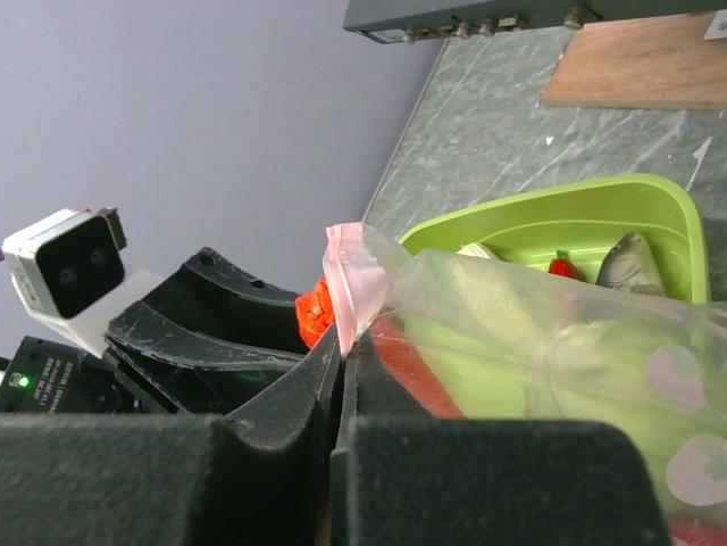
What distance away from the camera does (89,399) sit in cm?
27.4

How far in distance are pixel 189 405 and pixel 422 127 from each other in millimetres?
691

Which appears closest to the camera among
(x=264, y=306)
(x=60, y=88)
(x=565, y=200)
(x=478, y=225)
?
(x=264, y=306)

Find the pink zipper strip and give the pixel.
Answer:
(349, 267)

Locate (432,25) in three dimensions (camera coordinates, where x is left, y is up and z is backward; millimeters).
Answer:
(-49, 178, -352)

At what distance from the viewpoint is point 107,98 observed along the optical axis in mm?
681

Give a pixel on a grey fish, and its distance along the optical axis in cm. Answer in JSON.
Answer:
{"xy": [629, 262], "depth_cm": 39.8}

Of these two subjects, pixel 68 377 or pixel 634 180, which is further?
pixel 634 180

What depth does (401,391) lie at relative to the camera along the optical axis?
3.56 inches

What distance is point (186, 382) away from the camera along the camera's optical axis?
9.09 inches

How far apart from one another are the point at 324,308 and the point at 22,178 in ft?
2.110

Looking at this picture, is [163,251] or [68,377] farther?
[163,251]

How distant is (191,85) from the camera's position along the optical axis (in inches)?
28.82

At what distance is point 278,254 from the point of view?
859mm

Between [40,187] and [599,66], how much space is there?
0.722 meters

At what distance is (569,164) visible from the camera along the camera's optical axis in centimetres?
54.2

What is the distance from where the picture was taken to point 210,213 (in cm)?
78.7

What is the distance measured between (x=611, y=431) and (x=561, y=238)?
49.6 centimetres

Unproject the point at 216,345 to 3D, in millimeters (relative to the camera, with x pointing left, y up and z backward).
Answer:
(67, -33, -225)
